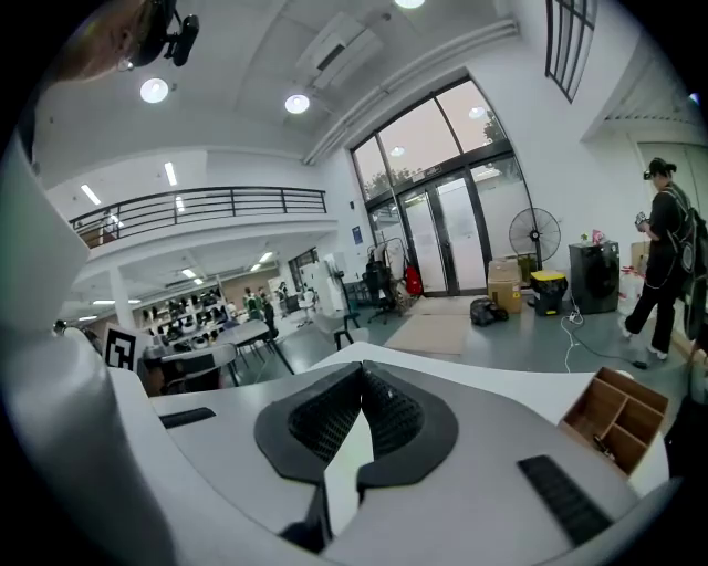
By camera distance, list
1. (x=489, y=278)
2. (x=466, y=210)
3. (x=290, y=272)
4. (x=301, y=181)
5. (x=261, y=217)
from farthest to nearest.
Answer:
(x=290, y=272) → (x=301, y=181) → (x=261, y=217) → (x=466, y=210) → (x=489, y=278)

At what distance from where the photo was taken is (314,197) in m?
4.52

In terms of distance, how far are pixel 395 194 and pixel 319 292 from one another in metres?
3.64

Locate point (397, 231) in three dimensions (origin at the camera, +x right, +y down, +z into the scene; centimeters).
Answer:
(81.9, -118.0, 376.5)

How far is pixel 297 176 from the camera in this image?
4.20 meters

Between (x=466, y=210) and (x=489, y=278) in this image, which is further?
(x=466, y=210)

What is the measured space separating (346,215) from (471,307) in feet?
12.13

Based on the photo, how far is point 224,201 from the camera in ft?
9.34

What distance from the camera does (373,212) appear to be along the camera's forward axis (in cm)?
415.7

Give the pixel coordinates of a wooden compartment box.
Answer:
(614, 418)

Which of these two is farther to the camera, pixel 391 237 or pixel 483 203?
pixel 391 237

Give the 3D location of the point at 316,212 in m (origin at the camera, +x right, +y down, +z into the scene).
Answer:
(-1.268, -1.930, 4.365)

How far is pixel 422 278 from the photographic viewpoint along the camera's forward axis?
12.001ft

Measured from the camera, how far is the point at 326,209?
4807 mm

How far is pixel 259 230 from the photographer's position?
10.598 feet

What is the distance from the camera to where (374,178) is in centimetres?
384.6

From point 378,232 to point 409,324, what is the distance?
253.0 centimetres

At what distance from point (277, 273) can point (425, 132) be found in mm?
6585
